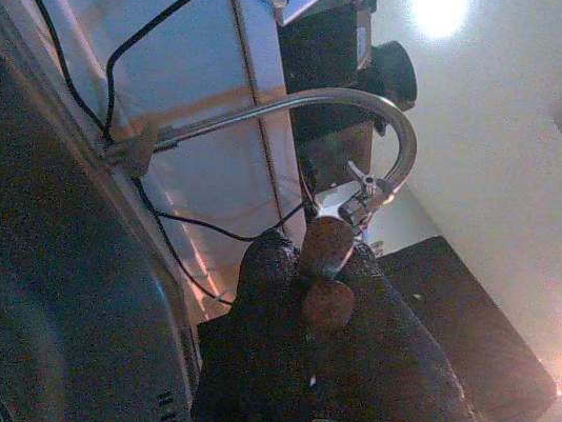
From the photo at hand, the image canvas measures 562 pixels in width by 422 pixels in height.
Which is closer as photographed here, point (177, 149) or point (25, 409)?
point (25, 409)

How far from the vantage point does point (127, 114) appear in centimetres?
51.9

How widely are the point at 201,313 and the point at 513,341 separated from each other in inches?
19.25

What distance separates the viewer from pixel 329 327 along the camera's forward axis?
7.2 centimetres

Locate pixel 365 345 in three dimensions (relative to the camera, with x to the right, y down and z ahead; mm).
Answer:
(13, 21, 67)

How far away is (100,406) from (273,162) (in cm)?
40.9

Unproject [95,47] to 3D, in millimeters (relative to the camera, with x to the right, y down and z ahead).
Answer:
(-199, -175, 456)

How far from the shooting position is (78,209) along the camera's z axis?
0.477 meters

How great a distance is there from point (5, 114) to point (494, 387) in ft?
2.066

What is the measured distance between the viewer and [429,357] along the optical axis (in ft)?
0.214

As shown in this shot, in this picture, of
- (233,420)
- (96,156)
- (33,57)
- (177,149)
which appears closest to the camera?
(233,420)

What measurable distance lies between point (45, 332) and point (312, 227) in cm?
58.1

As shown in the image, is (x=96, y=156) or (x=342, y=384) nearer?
(x=342, y=384)

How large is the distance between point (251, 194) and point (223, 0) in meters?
0.328

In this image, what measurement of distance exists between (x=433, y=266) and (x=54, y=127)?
54.2 cm

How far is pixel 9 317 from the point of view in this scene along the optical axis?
0.503m

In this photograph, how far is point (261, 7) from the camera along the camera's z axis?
46.8 cm

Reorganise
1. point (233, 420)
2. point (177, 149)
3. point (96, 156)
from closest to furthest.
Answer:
point (233, 420)
point (96, 156)
point (177, 149)

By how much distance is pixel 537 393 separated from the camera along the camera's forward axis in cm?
54.8

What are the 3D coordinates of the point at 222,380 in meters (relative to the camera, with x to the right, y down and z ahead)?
(-0.009, 0.026, 0.065)

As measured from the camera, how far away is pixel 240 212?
2.445 ft

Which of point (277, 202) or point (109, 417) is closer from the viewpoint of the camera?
point (109, 417)

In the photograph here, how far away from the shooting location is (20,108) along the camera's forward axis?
1.220ft
